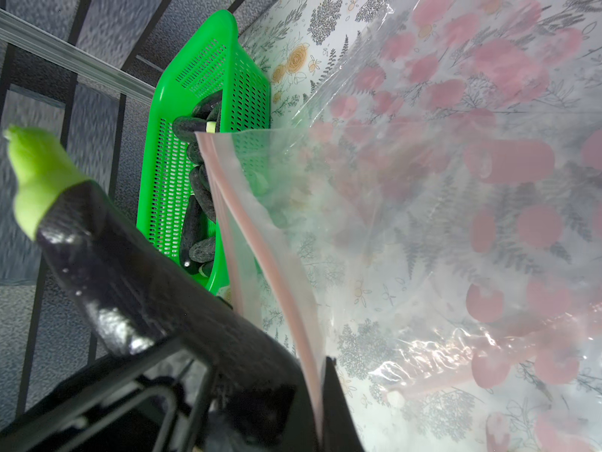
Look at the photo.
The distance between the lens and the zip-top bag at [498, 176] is 0.20 meters.
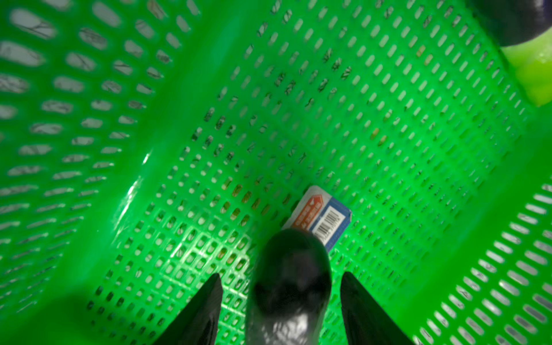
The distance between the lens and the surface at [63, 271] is 0.10 meters.
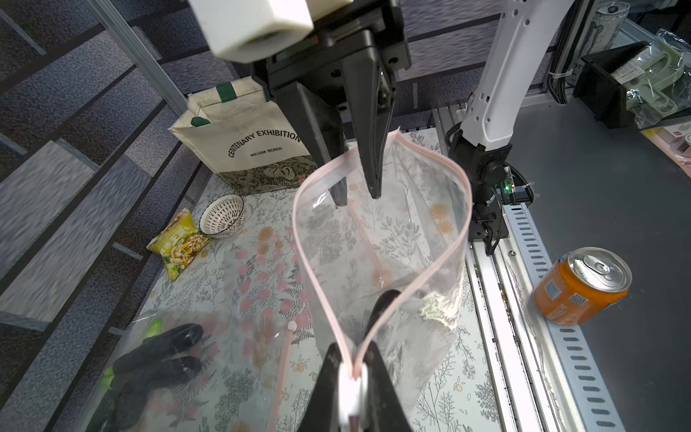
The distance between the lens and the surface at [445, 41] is 0.57 meters.
